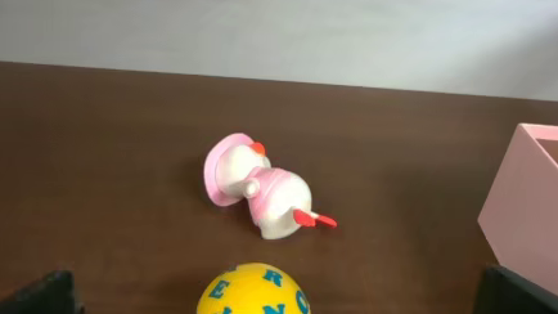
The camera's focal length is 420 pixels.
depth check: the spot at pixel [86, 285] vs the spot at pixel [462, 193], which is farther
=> spot at pixel [462, 193]
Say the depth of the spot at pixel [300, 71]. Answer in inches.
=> 24
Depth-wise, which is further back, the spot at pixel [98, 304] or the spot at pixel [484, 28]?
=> spot at pixel [484, 28]
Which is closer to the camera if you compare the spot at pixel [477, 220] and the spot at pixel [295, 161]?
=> spot at pixel [477, 220]
